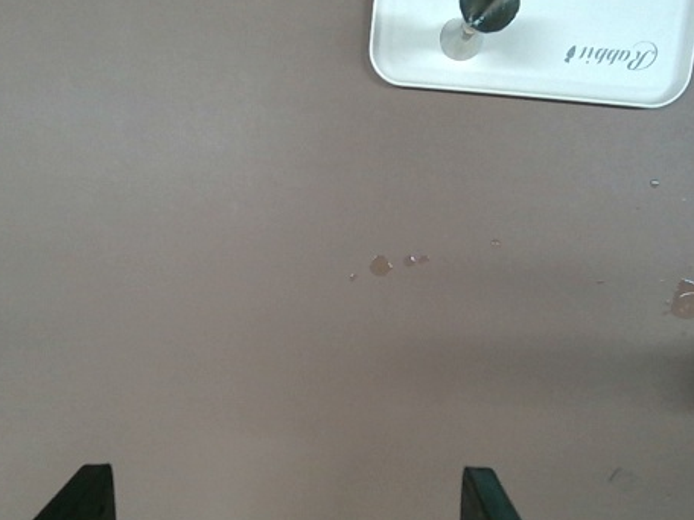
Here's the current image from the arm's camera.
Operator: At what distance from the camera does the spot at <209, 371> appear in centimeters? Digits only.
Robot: 62.2
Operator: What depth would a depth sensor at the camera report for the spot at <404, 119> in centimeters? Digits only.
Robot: 59.0
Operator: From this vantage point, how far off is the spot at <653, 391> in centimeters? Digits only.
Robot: 62.6
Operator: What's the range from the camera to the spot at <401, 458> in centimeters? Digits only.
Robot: 63.4
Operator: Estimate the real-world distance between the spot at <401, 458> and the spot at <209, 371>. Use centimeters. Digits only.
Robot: 22.7
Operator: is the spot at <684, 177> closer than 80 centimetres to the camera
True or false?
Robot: true
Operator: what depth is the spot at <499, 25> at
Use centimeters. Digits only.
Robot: 47.3
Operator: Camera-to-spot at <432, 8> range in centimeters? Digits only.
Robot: 57.6
